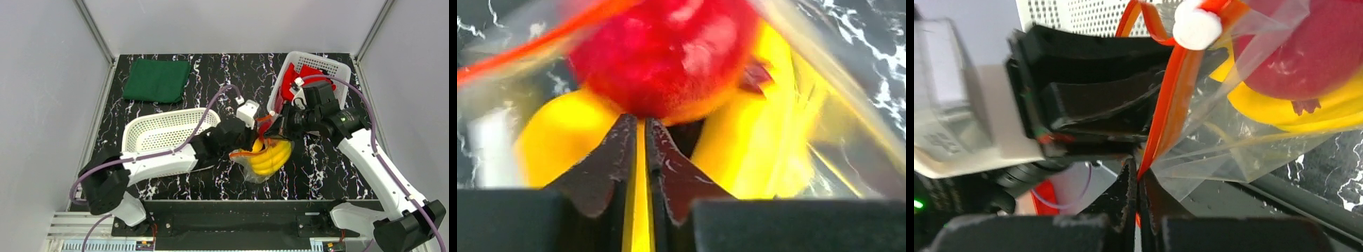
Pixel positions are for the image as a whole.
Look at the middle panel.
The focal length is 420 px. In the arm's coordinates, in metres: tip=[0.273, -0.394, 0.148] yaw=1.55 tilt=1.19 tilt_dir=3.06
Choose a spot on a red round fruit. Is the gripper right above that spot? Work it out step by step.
Red round fruit: at (667, 43)
Going straight down, the gripper lands at: (613, 166)
Offset right in the picture ~ 0.008 m
Offset up in the picture ~ 0.029 m
Picture right, in the arm's axes = (cos(yaw), sin(yaw)) = (cos(1.55), sin(1.55)) = (0.021, 1.000)
Picture up, in the arm's axes = (-sin(yaw), cos(yaw)) = (-1.000, 0.021)
Move = offset right * picture right + offset up * picture up = 0.008 * (0.021, 1.000) + 0.029 * (-1.000, 0.021) = (-0.029, 0.009) m
New position = tip + move = (0.273, -0.394) + (-0.029, 0.009) = (0.244, -0.385) m
Length of the move = sqrt((-0.029)**2 + 0.009**2) = 0.030 m
Lined up (within 0.02 m)? 0.030 >= 0.02, so no
